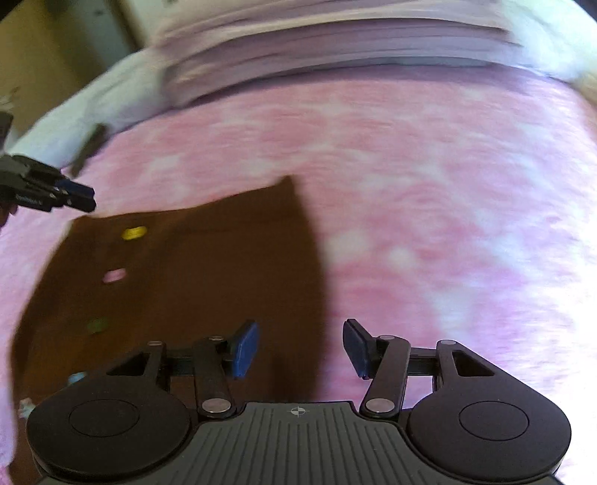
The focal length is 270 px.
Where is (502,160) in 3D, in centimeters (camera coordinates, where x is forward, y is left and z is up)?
(24.4, -25.3, 11.9)

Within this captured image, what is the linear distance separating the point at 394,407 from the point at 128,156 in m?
0.560

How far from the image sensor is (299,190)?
0.910ft

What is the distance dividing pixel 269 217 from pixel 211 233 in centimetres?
6.0

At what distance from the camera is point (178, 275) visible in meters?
0.238

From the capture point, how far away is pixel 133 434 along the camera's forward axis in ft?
0.139

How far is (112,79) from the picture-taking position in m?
0.479

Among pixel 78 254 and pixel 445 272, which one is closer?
pixel 445 272

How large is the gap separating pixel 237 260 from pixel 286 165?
13.6 cm

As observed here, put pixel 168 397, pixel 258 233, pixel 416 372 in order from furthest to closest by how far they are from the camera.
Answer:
pixel 258 233, pixel 416 372, pixel 168 397

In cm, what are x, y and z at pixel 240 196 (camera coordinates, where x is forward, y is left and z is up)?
(29.1, 5.8, 6.7)

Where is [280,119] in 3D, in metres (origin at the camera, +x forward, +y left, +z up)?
(0.364, 0.019, 0.201)

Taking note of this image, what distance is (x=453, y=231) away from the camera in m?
0.213

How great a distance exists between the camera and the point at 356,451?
0.043 m

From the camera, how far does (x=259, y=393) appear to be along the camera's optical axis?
6.81 inches

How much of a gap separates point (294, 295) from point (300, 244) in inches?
1.96

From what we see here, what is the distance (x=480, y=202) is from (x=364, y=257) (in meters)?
0.138

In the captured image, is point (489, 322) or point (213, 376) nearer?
point (213, 376)

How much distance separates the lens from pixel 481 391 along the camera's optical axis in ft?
0.173

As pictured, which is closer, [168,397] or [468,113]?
[168,397]

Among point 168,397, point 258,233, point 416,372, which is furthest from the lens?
point 258,233

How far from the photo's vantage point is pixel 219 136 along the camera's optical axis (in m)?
0.378

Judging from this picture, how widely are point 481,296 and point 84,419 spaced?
0.783 feet
